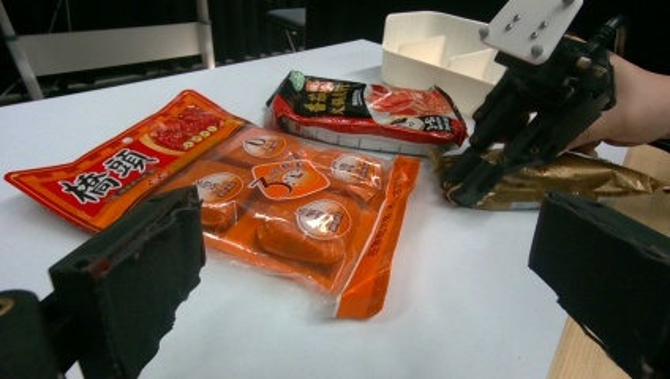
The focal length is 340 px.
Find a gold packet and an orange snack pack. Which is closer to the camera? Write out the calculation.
Gold packet: pixel (582, 176), depth ≈ 28.2 cm
Orange snack pack: pixel (89, 188), depth ≈ 24.6 cm
Compare the depths: 24.6 < 28.2
Answer: orange snack pack
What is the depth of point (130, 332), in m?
0.062
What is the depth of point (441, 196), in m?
0.298
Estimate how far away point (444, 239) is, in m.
0.254
